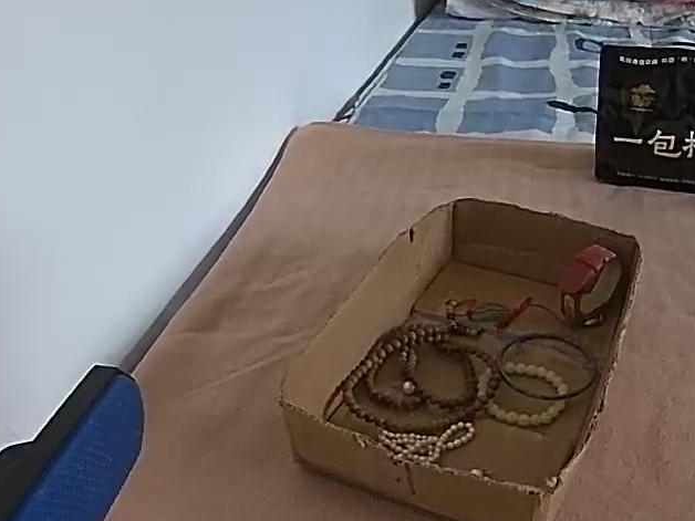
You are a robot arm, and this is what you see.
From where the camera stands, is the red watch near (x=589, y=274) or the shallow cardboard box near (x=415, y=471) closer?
the shallow cardboard box
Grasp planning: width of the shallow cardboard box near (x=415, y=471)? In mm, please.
191 millimeters
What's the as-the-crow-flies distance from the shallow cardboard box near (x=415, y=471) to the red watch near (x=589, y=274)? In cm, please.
21 centimeters
